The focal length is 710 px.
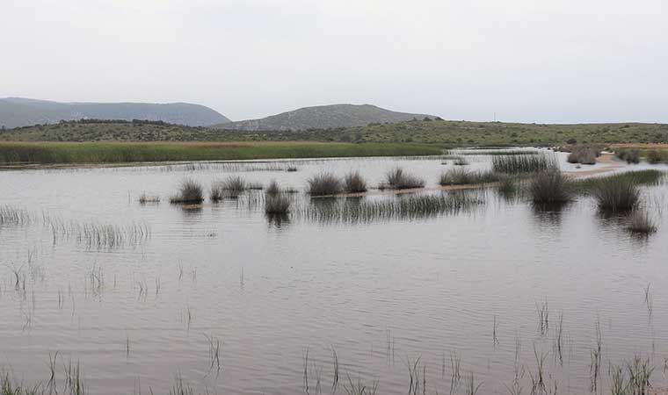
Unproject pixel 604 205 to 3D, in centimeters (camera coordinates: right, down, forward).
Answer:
(828, 26, 2188)

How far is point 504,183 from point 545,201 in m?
4.09

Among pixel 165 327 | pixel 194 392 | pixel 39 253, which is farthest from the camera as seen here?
pixel 39 253

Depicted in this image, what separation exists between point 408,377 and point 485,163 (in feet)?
135

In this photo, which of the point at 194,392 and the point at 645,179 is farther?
the point at 645,179

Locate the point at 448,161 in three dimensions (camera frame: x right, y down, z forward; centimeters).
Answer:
(815, -253, 5069)

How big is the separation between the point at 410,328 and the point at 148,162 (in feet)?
148

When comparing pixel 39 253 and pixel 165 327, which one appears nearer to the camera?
pixel 165 327

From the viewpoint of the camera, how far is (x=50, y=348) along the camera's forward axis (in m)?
8.62

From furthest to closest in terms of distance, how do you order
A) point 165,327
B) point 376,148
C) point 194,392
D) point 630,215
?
1. point 376,148
2. point 630,215
3. point 165,327
4. point 194,392

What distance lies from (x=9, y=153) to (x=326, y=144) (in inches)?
1136

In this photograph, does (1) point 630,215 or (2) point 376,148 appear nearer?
(1) point 630,215

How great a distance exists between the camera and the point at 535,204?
24094 mm

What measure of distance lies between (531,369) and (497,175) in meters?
25.3

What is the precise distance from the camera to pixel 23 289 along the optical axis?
11.7 metres

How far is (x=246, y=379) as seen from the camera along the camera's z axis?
24.6 feet

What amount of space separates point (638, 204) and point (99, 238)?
15784mm

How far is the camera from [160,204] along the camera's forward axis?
24.9 metres

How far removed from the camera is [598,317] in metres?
9.76

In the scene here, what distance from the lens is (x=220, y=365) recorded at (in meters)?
7.93

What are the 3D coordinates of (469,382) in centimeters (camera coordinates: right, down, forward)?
(140, 190, 733)

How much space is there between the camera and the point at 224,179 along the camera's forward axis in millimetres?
34250

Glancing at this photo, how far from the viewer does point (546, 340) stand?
8.69m
